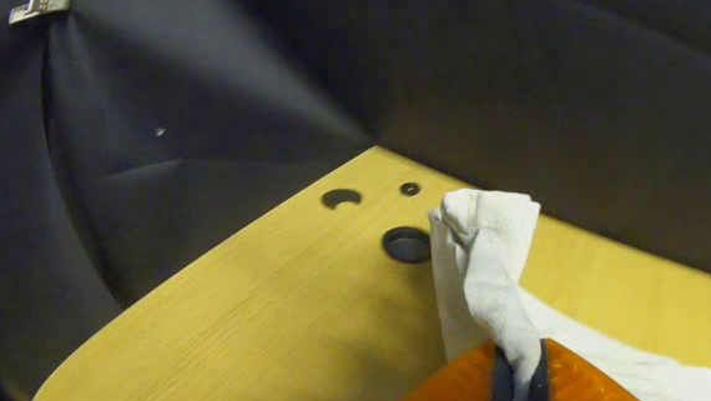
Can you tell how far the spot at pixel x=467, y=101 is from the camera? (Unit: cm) The camera sees the spot at pixel x=467, y=101 at a depth of 34.4 cm.
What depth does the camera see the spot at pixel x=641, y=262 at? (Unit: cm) The camera is separated from the spot at pixel x=641, y=262 by 33.5 cm.
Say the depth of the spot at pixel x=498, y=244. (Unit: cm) The depth of the spot at pixel x=498, y=244 is 16.7 cm.
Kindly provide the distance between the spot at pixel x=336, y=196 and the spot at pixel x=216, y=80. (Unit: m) The spot at pixel x=336, y=196 and the spot at pixel x=216, y=80 are 0.242 m apart.
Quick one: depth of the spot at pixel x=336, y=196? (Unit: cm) The camera sees the spot at pixel x=336, y=196 at a depth of 44.2 cm.
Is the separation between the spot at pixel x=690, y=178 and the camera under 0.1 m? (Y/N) N
